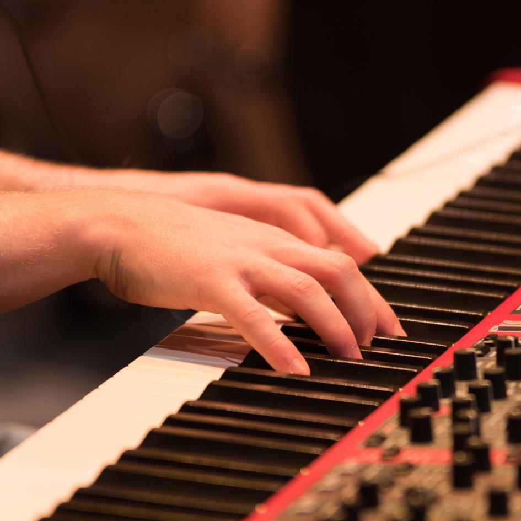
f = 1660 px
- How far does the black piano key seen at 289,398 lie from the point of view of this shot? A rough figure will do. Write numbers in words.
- Eight hundred six millimetres.
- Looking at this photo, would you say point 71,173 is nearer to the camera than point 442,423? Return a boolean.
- False
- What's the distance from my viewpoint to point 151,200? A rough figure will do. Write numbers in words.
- Eight hundred ninety-eight millimetres.
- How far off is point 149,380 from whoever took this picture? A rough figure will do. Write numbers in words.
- Eight hundred forty-nine millimetres.
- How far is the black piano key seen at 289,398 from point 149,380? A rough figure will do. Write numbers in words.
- Eighty-six millimetres.
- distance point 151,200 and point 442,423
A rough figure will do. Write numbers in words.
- Two hundred forty millimetres.
